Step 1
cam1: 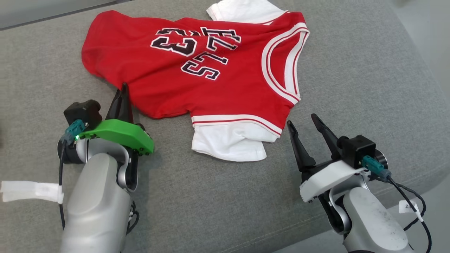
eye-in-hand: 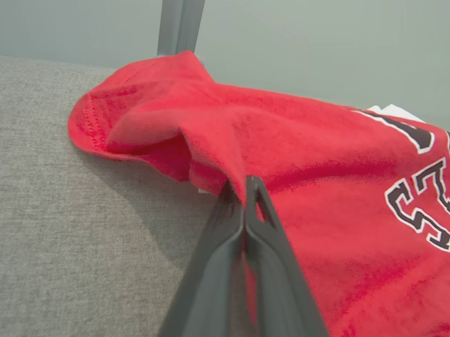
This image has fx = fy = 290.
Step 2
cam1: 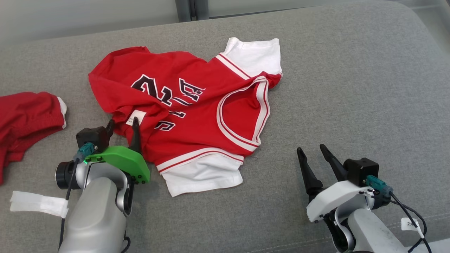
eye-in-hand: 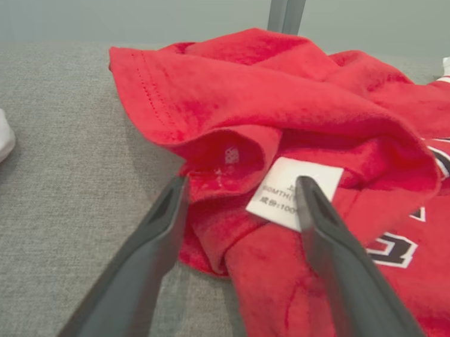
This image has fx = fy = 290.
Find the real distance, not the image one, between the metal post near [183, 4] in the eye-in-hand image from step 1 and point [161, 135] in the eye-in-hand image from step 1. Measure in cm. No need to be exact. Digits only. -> 45
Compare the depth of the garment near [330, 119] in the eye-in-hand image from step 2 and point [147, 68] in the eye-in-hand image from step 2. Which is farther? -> point [147, 68] in the eye-in-hand image from step 2
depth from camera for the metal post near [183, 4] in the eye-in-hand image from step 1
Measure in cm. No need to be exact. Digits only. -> 49
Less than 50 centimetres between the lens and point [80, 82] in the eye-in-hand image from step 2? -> yes
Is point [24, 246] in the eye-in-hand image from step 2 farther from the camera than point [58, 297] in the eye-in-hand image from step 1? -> yes
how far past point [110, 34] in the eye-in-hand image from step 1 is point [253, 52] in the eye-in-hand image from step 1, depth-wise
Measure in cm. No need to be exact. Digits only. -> 9
